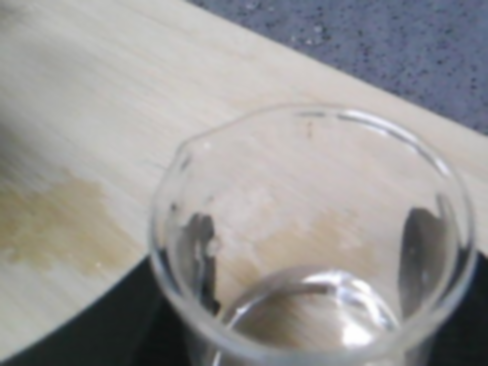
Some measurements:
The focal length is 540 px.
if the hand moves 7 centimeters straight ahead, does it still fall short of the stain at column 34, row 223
No
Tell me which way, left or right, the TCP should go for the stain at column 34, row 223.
Should be left.
